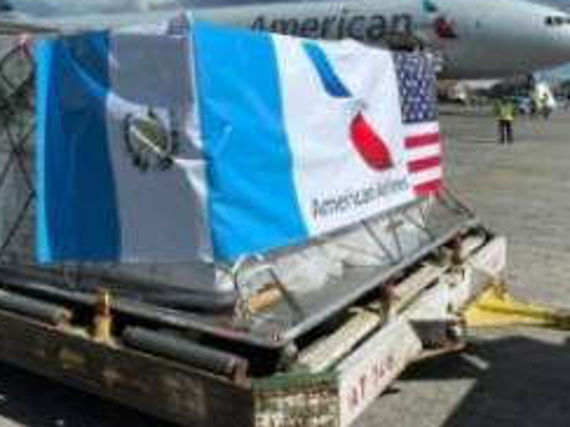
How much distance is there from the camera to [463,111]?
38.1m

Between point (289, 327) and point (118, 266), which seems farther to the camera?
point (118, 266)

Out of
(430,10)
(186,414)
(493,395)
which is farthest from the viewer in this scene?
(430,10)

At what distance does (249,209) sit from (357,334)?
0.82 metres

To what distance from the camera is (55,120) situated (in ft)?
12.7

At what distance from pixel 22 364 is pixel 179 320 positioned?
1.03 m

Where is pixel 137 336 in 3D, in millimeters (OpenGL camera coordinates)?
(-659, -545, -3375)

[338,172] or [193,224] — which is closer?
[193,224]

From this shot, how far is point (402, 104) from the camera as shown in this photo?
4.64m

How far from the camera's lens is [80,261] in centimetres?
399

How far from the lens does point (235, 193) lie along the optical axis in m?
3.33

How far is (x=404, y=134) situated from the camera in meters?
4.64

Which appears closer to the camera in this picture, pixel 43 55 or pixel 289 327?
pixel 289 327

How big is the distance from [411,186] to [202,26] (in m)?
2.11

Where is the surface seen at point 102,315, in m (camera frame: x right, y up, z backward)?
(-0.88, -0.48, -3.61)

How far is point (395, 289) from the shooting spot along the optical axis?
3894 millimetres

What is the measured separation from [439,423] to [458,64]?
79.5ft

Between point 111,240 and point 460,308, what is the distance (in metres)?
1.99

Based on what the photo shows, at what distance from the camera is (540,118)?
34.0 m

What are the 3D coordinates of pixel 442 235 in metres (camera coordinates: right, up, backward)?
(1.12, -0.15, -4.60)

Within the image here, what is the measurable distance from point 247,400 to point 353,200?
1.57 m

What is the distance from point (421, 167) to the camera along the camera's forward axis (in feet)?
16.0

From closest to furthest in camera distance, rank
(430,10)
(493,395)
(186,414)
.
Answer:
(186,414) → (493,395) → (430,10)
